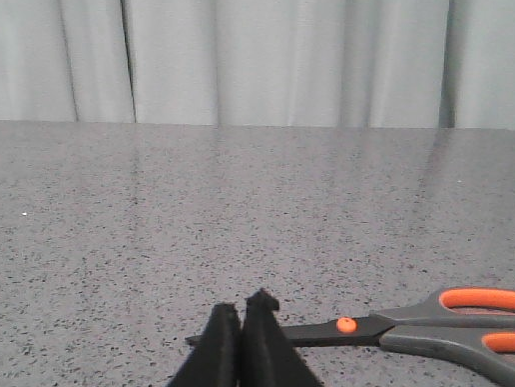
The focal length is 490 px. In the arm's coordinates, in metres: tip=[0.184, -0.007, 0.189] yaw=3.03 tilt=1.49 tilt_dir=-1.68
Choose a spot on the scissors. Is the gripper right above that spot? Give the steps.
Scissors: at (435, 328)
Spot straight below the gripper: below the picture
Gap right in the picture ≈ 0.102 m
Gap up in the picture ≈ 0.106 m
Picture right, in the arm's axes = (cos(yaw), sin(yaw)) = (cos(3.03), sin(3.03)) = (-0.994, 0.111)
Picture up, in the arm's axes = (-sin(yaw), cos(yaw)) = (-0.111, -0.994)
Move = gap right * picture right + gap up * picture up = 0.102 * (-0.994, 0.111) + 0.106 * (-0.111, -0.994) = (-0.113, -0.094) m
New position = tip + move = (0.184, -0.007) + (-0.113, -0.094) = (0.071, -0.101) m
Length of the move = sqrt((-0.113)^2 + (-0.094)^2) = 0.147 m
Lined up (within 0.02 m)? 0.147 >= 0.02, so no
